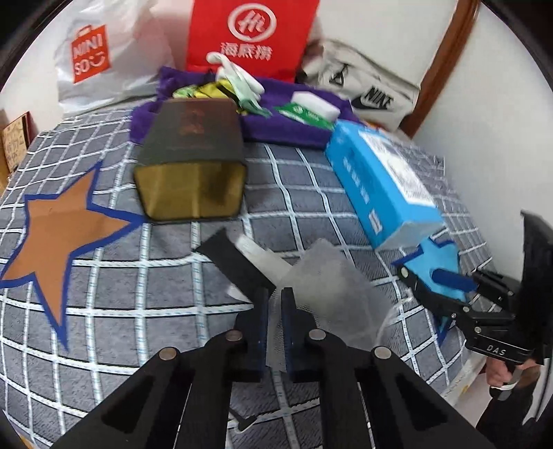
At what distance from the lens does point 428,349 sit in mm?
151

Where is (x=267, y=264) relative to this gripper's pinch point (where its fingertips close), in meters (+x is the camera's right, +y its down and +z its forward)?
(-0.004, -0.017, 0.030)

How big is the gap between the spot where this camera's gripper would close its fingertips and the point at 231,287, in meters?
0.032

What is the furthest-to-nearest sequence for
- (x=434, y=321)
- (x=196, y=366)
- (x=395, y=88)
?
1. (x=395, y=88)
2. (x=434, y=321)
3. (x=196, y=366)

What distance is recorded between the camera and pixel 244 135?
0.758ft

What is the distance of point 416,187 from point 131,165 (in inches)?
12.11

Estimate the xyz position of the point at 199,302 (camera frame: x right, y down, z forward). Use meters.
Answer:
(-0.049, 0.042, 0.132)

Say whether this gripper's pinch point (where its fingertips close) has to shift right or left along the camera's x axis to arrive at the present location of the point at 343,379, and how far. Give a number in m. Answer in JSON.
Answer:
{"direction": "right", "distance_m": 0.022}

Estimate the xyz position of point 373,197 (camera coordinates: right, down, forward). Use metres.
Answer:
(0.098, -0.042, 0.188)

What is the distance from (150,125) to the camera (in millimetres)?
185

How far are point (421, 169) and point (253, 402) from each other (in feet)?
1.682

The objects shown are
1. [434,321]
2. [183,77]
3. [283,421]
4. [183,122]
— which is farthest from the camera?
[183,77]

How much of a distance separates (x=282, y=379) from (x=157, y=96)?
0.344 m

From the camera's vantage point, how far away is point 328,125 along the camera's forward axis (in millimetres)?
295

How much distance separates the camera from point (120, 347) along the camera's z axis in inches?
3.89

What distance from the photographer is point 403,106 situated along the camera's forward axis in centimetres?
39.6

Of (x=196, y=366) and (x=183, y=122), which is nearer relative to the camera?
(x=196, y=366)

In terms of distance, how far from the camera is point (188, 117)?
0.144m

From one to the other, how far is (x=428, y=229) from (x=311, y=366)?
0.642 feet

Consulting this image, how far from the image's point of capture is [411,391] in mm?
45

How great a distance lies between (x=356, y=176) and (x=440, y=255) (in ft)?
0.543

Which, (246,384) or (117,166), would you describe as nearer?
(246,384)

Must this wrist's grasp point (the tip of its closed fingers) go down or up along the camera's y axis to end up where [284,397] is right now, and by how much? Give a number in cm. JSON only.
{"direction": "down", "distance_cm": 6.9}

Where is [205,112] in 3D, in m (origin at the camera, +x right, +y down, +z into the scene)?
(-0.059, -0.111, 0.153)

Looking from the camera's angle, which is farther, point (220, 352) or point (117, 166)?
point (117, 166)

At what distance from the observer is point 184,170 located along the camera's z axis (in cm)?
12.2

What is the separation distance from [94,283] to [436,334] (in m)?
0.320
